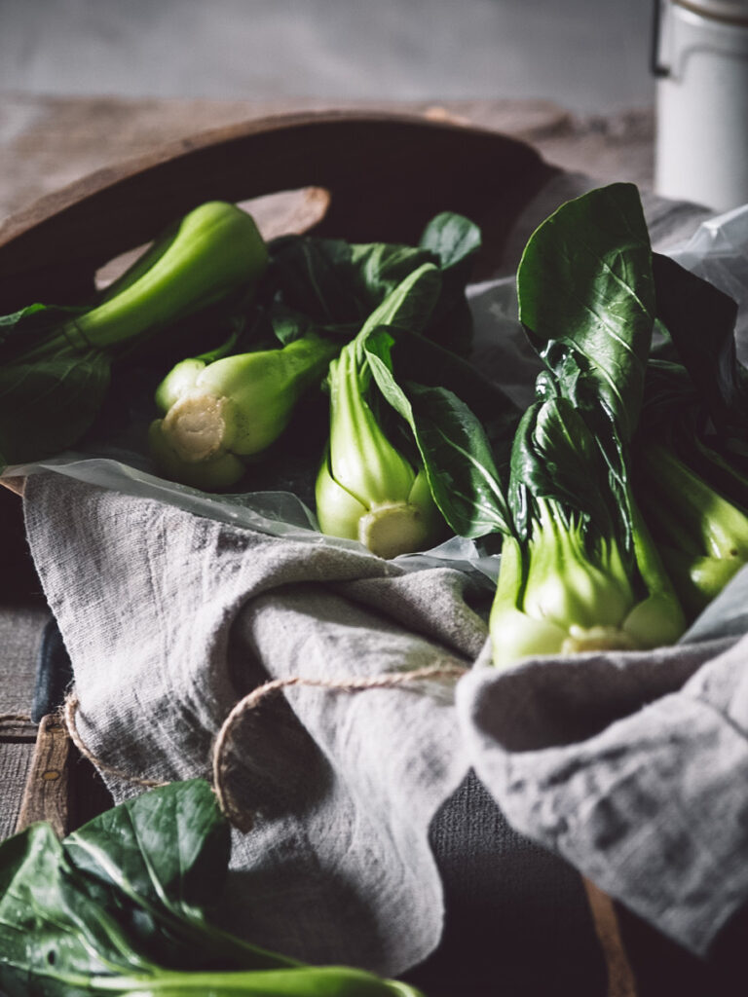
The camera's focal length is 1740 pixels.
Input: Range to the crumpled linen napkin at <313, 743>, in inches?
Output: About 20.9 inches.
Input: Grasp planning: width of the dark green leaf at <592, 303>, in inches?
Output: About 1.7 inches, judging by the image.
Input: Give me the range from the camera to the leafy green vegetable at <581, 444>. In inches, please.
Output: 21.4 inches.
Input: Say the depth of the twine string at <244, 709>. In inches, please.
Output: Somewhere near 20.3 inches.
